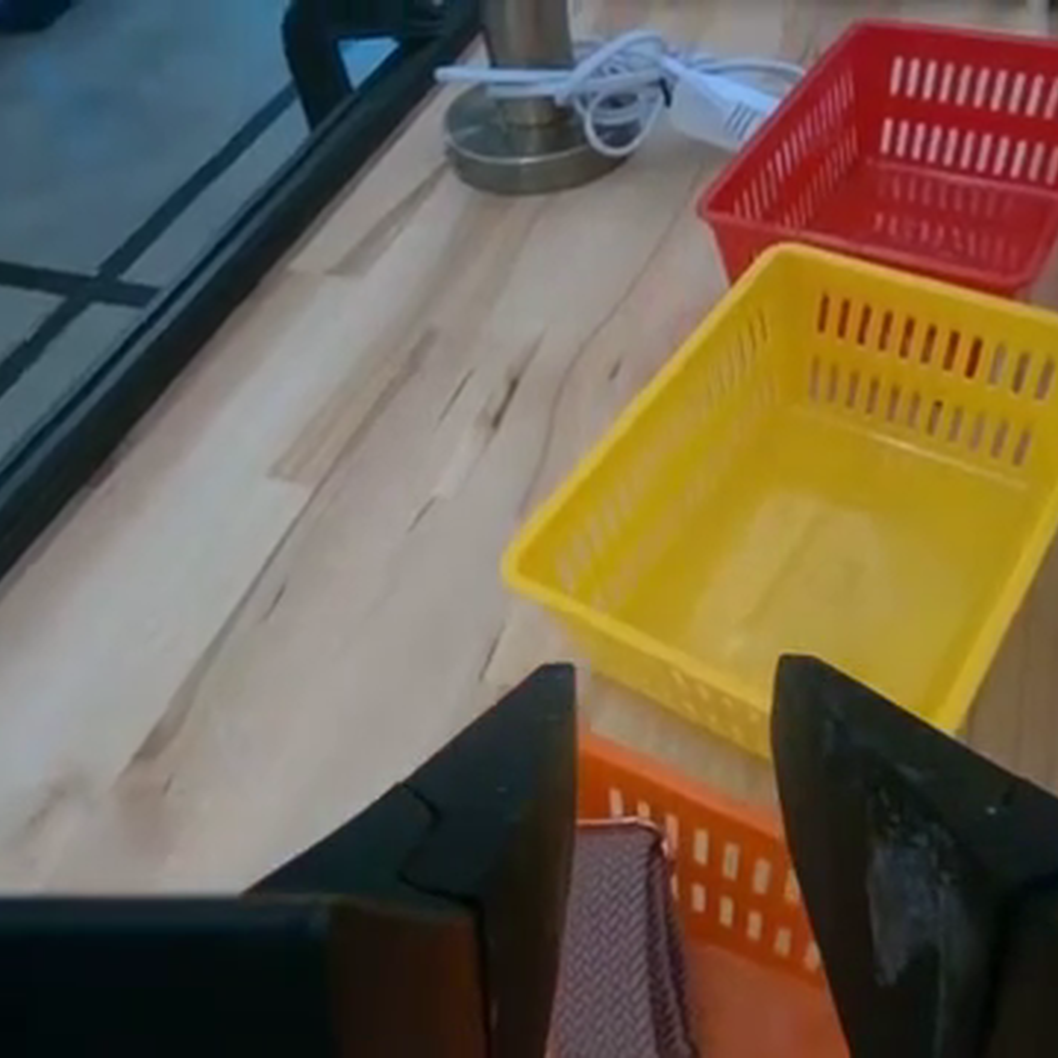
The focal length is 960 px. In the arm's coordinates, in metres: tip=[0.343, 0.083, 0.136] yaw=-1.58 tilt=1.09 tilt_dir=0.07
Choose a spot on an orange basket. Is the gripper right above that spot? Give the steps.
Orange basket: pixel (756, 985)
Where the gripper would land: (737, 1046)
Offset right in the image ≈ 0.006 m
Offset up in the image ≈ 0.011 m
Image right, in the arm's axes = (cos(yaw), sin(yaw)) = (cos(-1.58), sin(-1.58)) = (-0.009, -1.000)
Image up, in the arm's axes = (-sin(yaw), cos(yaw)) = (1.000, -0.009)
Move = offset right × image right + offset up × image up = 0.006 × (-0.009, -1.000) + 0.011 × (1.000, -0.009) = (0.011, -0.006) m
Target = tip + move = (0.343, 0.083) + (0.011, -0.006) = (0.354, 0.077) m
Length of the move = √(0.011² + (-0.006)²) = 0.013 m
Lined up (within 0.02 m)? 0.013 < 0.02, so yes
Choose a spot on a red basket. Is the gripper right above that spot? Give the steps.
Red basket: pixel (915, 166)
Where the gripper would land: (737, 1046)
Offset right in the image ≈ 0.111 m
Offset up in the image ≈ 0.339 m
Image right, in the arm's axes = (cos(yaw), sin(yaw)) = (cos(-1.58), sin(-1.58)) = (-0.009, -1.000)
Image up, in the arm's axes = (-sin(yaw), cos(yaw)) = (1.000, -0.009)
Move = offset right × image right + offset up × image up = 0.111 × (-0.009, -1.000) + 0.339 × (1.000, -0.009) = (0.338, -0.114) m
Target = tip + move = (0.343, 0.083) + (0.338, -0.114) = (0.681, -0.031) m
Length of the move = √(0.338² + (-0.114)²) = 0.357 m
Lined up (within 0.02 m)? 0.357 ≥ 0.02, so no
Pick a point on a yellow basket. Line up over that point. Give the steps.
Yellow basket: pixel (809, 504)
Where the gripper would land: (737, 1046)
Offset right in the image ≈ 0.039 m
Offset up in the image ≈ 0.155 m
Image right, in the arm's axes = (cos(yaw), sin(yaw)) = (cos(-1.58), sin(-1.58)) = (-0.009, -1.000)
Image up, in the arm's axes = (-sin(yaw), cos(yaw)) = (1.000, -0.009)
Move = offset right × image right + offset up × image up = 0.039 × (-0.009, -1.000) + 0.155 × (1.000, -0.009) = (0.155, -0.040) m
Target = tip + move = (0.343, 0.083) + (0.155, -0.040) = (0.498, 0.043) m
Length of the move = √(0.155² + (-0.040)²) = 0.160 m
Lined up before the move (within 0.02 m)? 0.160 ≥ 0.02, so no
